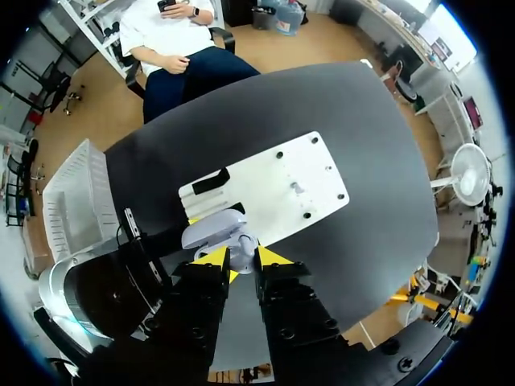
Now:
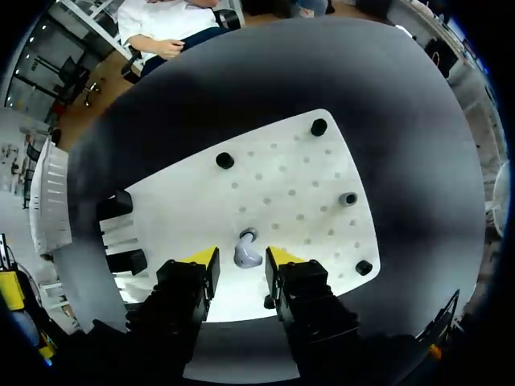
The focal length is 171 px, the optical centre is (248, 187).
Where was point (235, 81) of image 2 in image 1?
[273, 115]
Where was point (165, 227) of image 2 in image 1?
[249, 190]
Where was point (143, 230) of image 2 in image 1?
[232, 195]
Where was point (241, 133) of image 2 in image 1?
[281, 143]
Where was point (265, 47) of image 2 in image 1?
[284, 93]
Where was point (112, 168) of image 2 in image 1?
[188, 162]
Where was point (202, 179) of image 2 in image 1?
[268, 164]
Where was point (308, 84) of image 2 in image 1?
[308, 119]
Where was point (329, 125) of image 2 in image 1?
[318, 139]
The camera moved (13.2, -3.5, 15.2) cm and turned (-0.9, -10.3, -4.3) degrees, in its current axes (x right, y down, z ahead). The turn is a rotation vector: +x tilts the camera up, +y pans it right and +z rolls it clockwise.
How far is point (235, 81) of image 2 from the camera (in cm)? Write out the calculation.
Match in image 1: (273, 115)
Lens distortion: too large to triangulate
Estimated depth ~ 15.4 cm
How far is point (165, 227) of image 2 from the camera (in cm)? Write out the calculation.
Match in image 1: (249, 190)
Lens distortion: too large to triangulate
Estimated depth ~ 14.3 cm
